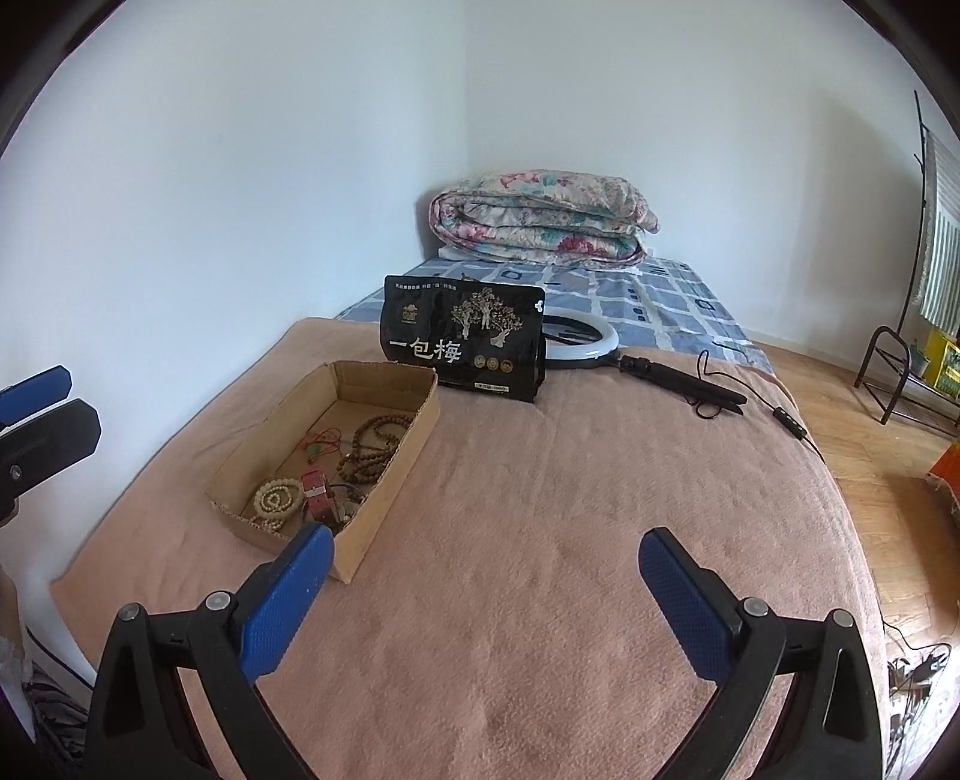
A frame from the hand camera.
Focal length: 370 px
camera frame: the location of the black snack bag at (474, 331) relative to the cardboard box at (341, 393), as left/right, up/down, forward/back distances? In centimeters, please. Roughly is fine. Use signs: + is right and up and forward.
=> (+19, +8, -1)
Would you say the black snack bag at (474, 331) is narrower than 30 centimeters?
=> Yes.
